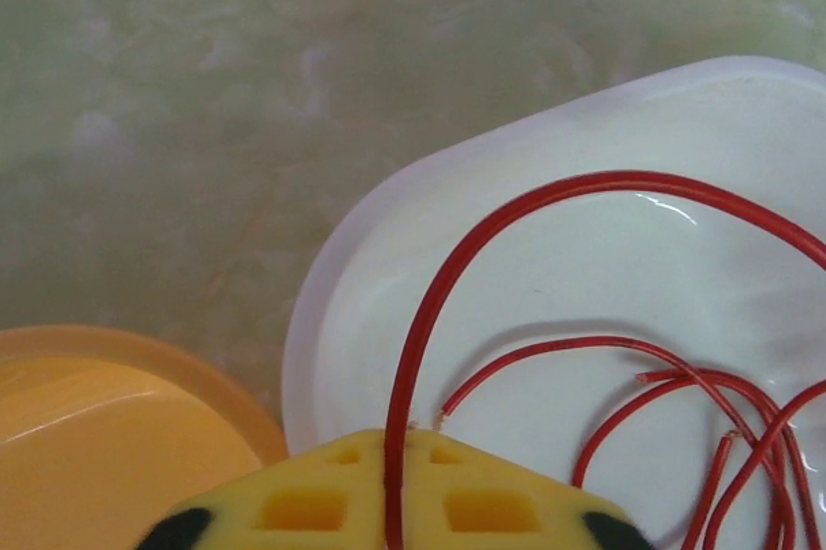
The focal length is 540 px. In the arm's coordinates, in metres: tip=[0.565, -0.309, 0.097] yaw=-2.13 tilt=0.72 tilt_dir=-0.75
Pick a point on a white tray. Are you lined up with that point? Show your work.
White tray: pixel (328, 340)
Going straight down, the gripper lands at: (361, 399)
Offset right in the picture ~ -0.011 m
Offset up in the picture ~ 0.014 m
Picture right, in the arm's axes = (cos(yaw), sin(yaw)) = (cos(-2.13), sin(-2.13)) = (-0.531, -0.848)
Picture up, in the arm's axes = (-sin(yaw), cos(yaw)) = (0.848, -0.531)
Move = offset right * picture right + offset up * picture up = -0.011 * (-0.531, -0.848) + 0.014 * (0.848, -0.531) = (0.018, 0.002) m
Target = tip + move = (0.565, -0.309) + (0.018, 0.002) = (0.583, -0.307) m
Distance to move = sqrt(0.018**2 + 0.002**2) = 0.018 m
Lined up (within 0.02 m)? 0.018 < 0.02, so yes
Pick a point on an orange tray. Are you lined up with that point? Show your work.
Orange tray: pixel (90, 407)
Going straight down, the gripper lands at: (361, 399)
Offset right in the picture ~ -0.073 m
Offset up in the picture ~ -0.003 m
Picture right, in the arm's axes = (cos(yaw), sin(yaw)) = (cos(-2.13), sin(-2.13)) = (-0.531, -0.848)
Picture up, in the arm's axes = (-sin(yaw), cos(yaw)) = (0.848, -0.531)
Move = offset right * picture right + offset up * picture up = -0.073 * (-0.531, -0.848) + (-0.003) * (0.848, -0.531) = (0.036, 0.063) m
Target = tip + move = (0.565, -0.309) + (0.036, 0.063) = (0.601, -0.246) m
Distance to move = sqrt(0.036**2 + 0.063**2) = 0.073 m
Lined up (within 0.02 m)? 0.073 >= 0.02, so no
